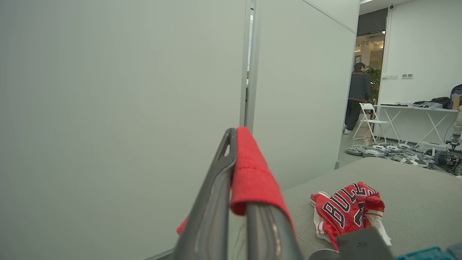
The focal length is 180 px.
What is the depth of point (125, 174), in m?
0.610
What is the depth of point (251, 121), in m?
0.863
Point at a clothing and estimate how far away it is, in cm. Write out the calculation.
Position in the image: (348, 211)
Edge pixels: (314, 224), (383, 212)
Apparent span = √((383 − 314)² + (224 − 212)²) = 70 px
Actual span ≈ 17.4 cm
Distance = focal length × actual span / apparent span = 180 × 17.4 / 70 = 44.7 cm
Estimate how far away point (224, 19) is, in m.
0.664
